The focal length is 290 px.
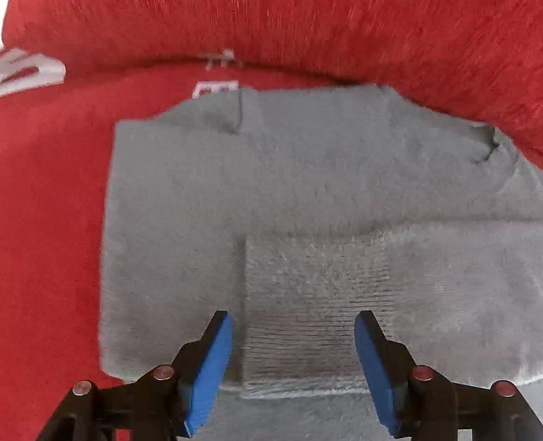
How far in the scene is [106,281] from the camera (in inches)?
5.12

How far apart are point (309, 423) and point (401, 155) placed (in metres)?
0.181

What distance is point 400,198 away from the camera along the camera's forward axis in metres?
0.175

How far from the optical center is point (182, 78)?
0.213m

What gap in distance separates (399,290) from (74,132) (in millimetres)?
256

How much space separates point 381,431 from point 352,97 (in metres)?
0.225

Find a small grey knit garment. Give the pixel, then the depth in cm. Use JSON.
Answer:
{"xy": [320, 186], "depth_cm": 16.9}

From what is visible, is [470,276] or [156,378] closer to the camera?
[156,378]

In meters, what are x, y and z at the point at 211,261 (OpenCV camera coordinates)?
(-0.031, 0.020, 0.143)

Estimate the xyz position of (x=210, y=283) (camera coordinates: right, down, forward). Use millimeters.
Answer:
(-30, 31, 138)

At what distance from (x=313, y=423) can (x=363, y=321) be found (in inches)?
2.64

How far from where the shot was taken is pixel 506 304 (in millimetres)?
142

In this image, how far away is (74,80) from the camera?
0.726 feet

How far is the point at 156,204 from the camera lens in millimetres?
151

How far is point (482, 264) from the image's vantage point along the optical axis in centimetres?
15.2

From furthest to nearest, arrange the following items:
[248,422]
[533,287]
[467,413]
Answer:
[533,287] > [248,422] > [467,413]

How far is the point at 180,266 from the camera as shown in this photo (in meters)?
0.140

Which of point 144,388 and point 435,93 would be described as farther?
point 435,93
